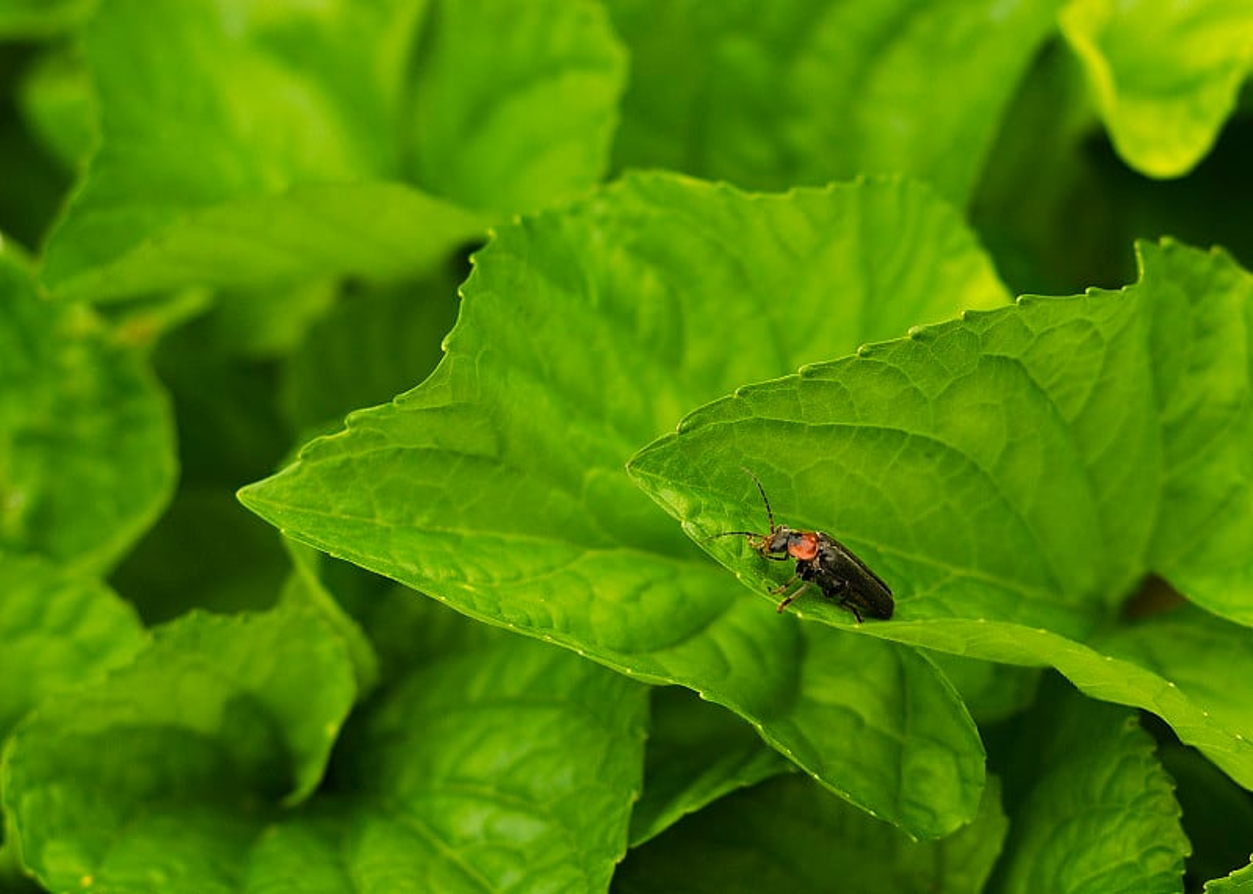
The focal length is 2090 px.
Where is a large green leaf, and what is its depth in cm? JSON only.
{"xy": [617, 382], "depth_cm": 19.0}
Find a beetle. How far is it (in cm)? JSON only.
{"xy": [819, 565], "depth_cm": 17.4}
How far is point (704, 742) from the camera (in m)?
0.19
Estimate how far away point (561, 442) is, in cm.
18.5
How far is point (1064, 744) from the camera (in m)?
0.19
